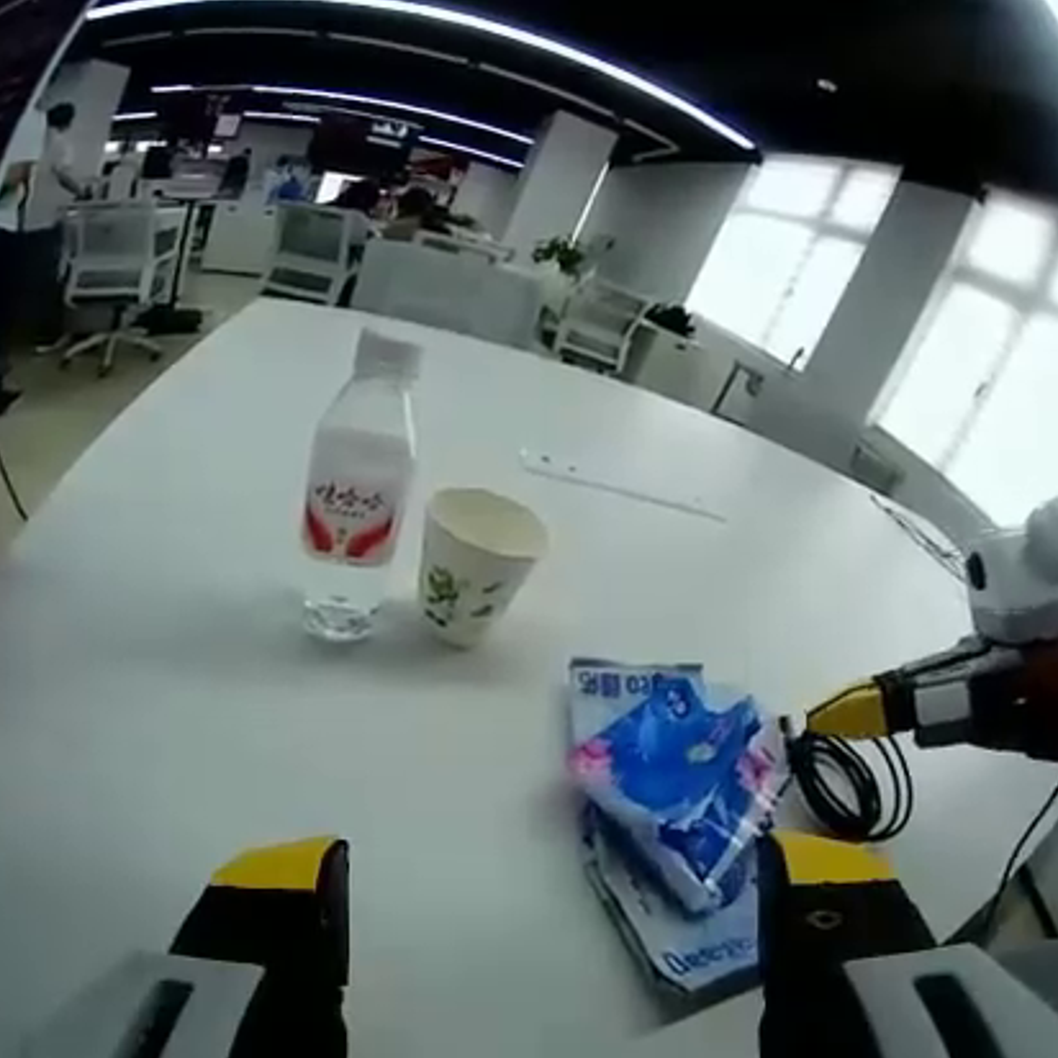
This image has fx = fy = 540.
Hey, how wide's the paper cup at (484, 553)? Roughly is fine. about 6 cm
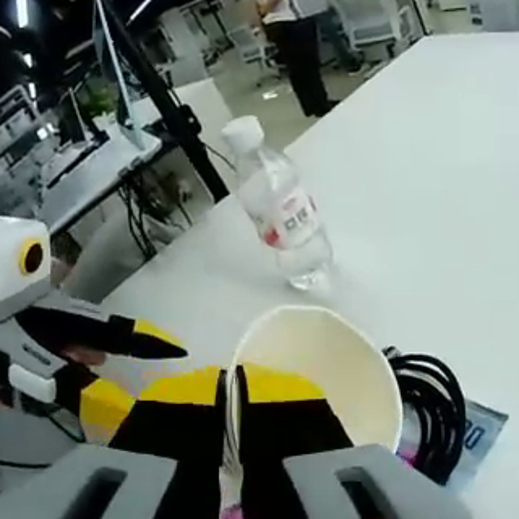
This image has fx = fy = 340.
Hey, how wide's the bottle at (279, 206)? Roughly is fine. about 5 cm
